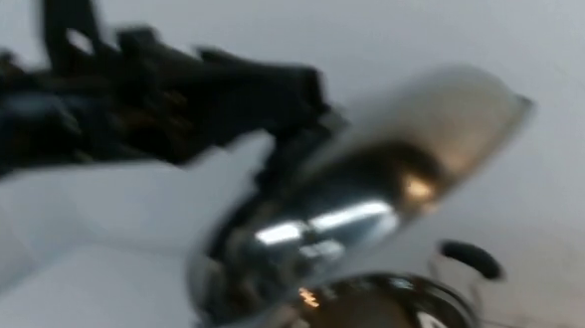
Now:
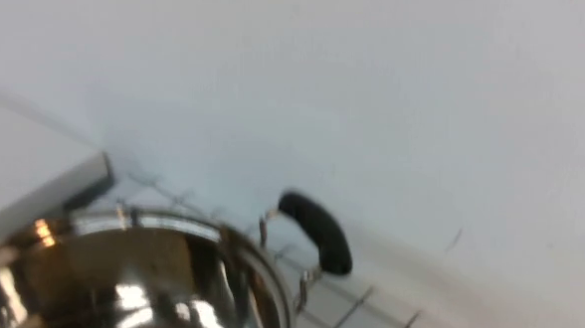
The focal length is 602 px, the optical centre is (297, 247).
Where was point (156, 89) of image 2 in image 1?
hidden
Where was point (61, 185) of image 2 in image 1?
hidden
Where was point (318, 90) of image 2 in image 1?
hidden
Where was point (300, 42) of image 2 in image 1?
hidden
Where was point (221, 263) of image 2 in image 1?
[414, 303]
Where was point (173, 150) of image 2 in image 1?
hidden
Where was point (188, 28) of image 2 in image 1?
hidden
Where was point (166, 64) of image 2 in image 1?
hidden
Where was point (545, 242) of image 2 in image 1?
out of view
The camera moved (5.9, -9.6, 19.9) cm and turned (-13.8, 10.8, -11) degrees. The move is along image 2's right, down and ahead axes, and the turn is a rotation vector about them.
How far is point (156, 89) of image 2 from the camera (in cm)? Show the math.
Match in image 1: hidden, so can't triangulate
Depth ~ 60.5 cm
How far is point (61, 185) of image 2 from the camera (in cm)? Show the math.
Match in image 1: hidden, so can't triangulate
Depth ~ 74.3 cm
